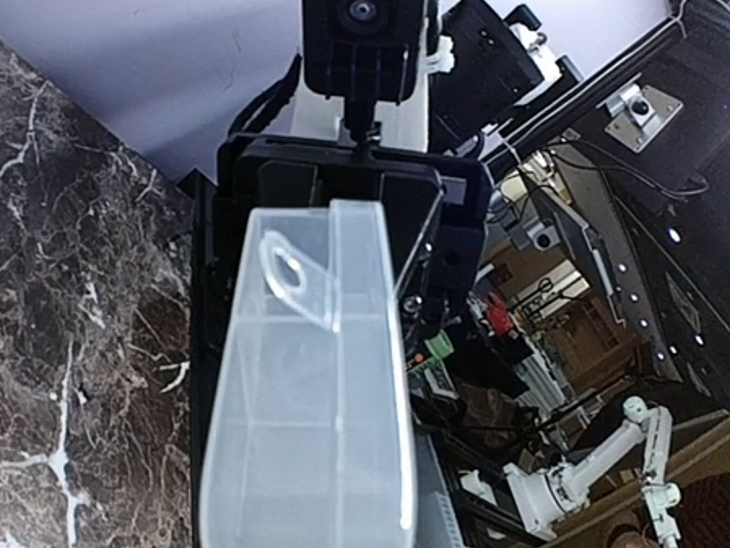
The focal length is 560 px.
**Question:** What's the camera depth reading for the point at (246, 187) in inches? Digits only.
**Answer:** 7.5

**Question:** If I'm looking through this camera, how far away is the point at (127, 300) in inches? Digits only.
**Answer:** 17.5

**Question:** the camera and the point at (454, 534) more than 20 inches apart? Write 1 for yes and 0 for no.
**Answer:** 1

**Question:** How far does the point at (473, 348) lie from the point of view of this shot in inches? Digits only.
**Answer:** 146.7

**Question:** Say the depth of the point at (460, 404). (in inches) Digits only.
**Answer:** 137.7

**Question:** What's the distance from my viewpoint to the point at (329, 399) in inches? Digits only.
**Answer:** 2.5

